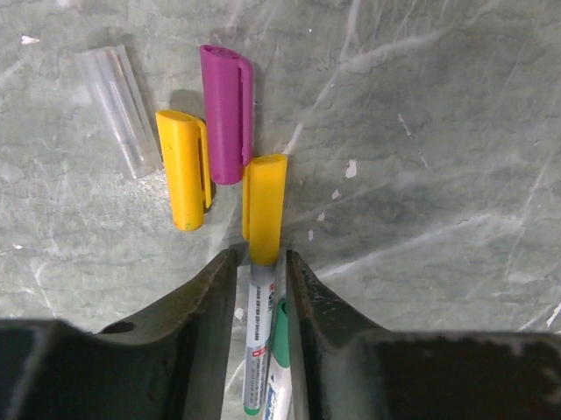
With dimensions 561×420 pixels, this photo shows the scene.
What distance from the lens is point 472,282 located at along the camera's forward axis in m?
0.155

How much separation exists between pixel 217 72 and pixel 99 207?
0.074 metres

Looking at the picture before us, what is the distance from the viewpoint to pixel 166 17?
4.28 inches

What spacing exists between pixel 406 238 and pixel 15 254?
15.9 centimetres

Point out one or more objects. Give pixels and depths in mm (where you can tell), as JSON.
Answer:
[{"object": "pale grey barrel", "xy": [259, 332], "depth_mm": 160}, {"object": "yellow cap", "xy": [265, 206], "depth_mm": 129}, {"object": "green-capped pen", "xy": [281, 346]}]

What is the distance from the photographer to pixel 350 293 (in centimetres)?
16.0

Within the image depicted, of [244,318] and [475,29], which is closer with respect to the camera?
[475,29]

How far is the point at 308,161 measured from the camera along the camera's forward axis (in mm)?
130

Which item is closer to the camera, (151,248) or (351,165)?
(351,165)

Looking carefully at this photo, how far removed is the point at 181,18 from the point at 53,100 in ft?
0.168

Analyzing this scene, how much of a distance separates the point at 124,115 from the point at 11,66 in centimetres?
3.7

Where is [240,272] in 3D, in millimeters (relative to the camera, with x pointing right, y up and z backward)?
(-16, -26, -155)

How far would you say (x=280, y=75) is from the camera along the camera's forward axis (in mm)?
116

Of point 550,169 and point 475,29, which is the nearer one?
point 475,29

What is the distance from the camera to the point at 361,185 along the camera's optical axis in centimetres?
13.4

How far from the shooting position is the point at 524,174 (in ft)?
0.427

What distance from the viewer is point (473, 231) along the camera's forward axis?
5.61 inches

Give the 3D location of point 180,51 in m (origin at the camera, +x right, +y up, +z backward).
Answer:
(-0.030, 0.048, -0.113)
